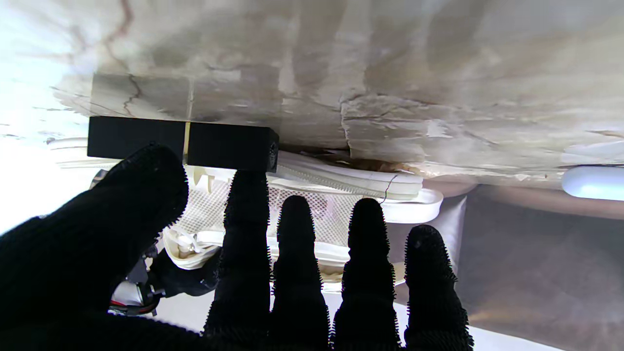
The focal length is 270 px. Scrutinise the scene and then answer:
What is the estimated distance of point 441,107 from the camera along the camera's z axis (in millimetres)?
61

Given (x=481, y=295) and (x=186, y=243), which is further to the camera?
(x=481, y=295)

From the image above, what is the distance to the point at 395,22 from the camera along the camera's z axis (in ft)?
0.106

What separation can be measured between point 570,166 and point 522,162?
0.024 metres

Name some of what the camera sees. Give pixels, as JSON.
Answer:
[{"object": "black lipstick tube", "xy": [229, 145]}]

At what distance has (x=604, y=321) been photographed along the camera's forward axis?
0.334 meters

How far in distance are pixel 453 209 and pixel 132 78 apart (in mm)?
492

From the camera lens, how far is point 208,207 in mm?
258

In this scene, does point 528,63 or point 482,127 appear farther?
point 482,127

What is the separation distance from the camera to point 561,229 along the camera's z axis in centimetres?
37.5

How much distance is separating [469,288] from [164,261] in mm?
442

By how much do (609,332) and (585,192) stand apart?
0.388 m

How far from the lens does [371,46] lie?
0.125 ft

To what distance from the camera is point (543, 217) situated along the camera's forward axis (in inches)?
15.30

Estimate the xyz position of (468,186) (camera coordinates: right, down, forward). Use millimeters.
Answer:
(276, 4, 448)

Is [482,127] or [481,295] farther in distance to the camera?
[481,295]

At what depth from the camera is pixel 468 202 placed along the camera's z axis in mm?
443

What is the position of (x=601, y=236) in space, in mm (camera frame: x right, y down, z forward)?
(402, 70, 353)
